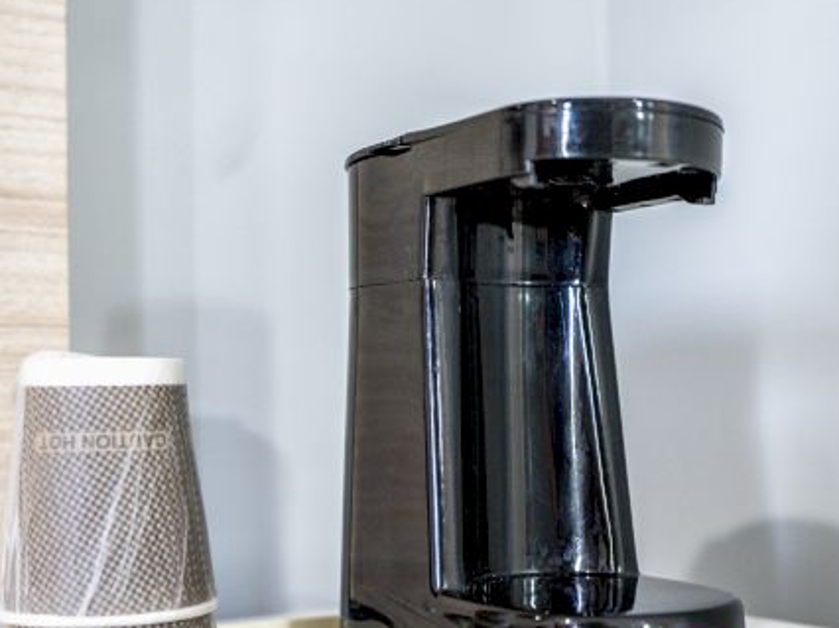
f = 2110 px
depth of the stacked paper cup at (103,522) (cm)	75
